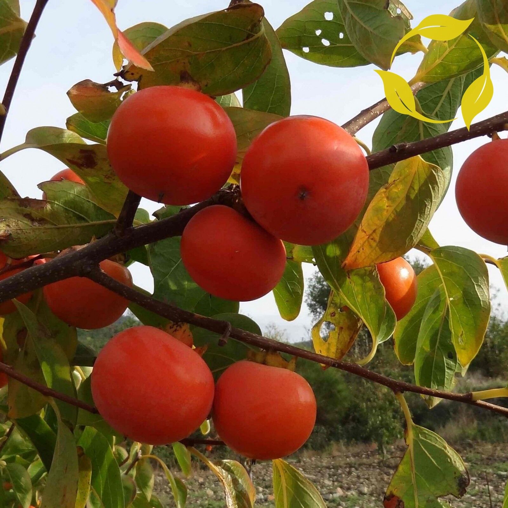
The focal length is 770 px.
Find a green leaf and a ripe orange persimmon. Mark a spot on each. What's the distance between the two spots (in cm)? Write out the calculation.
Green leaf: at (209, 52), depth ≈ 41.7 cm
Ripe orange persimmon: at (304, 180), depth ≈ 39.7 cm
Difference across the image ≈ 8.7 cm
Depth difference = 41.7 − 39.7 = 2.0 cm
Total distance = √(difference across the image² + depth difference²) = √(8.7² + 2.0²) = 8.9 cm
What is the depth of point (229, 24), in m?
0.409
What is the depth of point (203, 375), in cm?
43.1
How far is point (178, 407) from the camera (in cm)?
41.5
